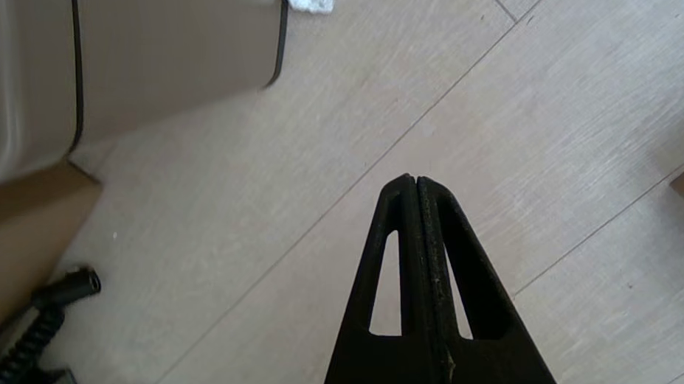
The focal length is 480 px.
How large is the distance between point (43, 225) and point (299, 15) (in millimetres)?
332

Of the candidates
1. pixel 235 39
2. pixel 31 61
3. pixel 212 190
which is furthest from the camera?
pixel 212 190

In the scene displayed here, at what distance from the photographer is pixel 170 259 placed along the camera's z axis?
0.56 metres

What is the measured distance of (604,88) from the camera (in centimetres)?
43.2

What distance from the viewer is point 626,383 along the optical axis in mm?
528

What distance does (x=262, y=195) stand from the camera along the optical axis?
52.0 centimetres

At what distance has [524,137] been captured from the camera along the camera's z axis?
1.501ft

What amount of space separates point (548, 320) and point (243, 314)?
0.35 metres

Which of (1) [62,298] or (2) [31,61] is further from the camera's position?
(1) [62,298]

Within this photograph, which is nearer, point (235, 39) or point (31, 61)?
point (31, 61)

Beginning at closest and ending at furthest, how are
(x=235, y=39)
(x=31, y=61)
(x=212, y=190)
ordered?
(x=31, y=61) < (x=235, y=39) < (x=212, y=190)

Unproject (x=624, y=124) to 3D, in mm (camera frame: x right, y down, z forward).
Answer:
(268, -64, 440)

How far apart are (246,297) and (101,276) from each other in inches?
7.08

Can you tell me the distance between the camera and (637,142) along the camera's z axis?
17.44 inches

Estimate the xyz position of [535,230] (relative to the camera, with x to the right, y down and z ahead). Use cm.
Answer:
(20.1, 4.0, 48.6)

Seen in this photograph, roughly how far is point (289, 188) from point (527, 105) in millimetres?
252

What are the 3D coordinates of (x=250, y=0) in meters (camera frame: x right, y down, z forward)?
(-0.071, -0.149, 0.385)

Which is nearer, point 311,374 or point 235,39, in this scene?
point 235,39

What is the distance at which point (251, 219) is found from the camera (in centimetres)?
53.2

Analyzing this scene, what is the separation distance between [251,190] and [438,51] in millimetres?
238

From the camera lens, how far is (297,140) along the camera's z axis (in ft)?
1.62

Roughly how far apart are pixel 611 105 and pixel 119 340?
24.52 inches

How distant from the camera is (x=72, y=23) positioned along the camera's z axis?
0.698 ft
